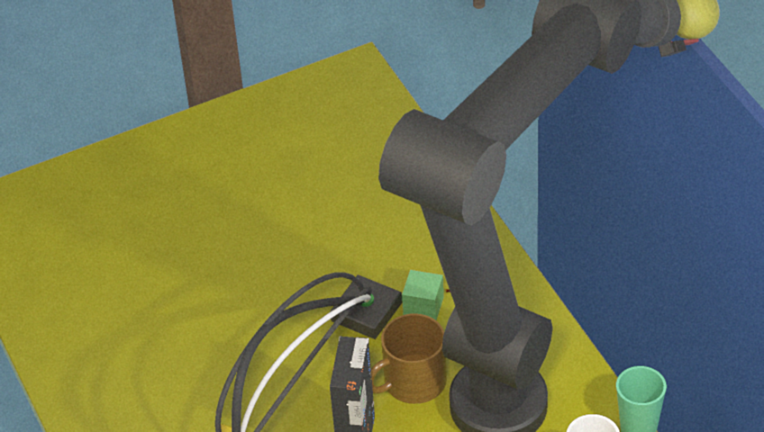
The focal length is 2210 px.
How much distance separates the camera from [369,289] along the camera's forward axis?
10.072ft

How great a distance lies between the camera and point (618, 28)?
2875mm

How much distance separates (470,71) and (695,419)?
137.0cm

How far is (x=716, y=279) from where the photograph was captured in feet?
11.182

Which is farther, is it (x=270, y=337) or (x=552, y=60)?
(x=270, y=337)

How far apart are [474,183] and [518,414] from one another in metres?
0.581

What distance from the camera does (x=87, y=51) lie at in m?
4.959

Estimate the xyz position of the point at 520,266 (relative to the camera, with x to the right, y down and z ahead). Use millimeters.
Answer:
(200, 74, 3197)

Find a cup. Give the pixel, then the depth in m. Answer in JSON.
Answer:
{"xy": [640, 399], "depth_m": 2.961}

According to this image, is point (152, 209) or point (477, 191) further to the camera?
point (152, 209)

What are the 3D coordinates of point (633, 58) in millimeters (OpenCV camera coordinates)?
(388, -242, 3397)

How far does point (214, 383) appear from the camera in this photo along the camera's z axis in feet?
10.092

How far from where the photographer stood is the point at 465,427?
2.978 meters

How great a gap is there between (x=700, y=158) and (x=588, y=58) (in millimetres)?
524

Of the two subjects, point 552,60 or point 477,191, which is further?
point 552,60

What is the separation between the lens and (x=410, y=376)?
2.992 meters

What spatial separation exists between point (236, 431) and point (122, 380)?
0.949 ft

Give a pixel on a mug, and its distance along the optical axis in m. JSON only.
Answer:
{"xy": [412, 359], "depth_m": 3.084}

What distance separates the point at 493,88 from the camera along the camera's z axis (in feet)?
8.651
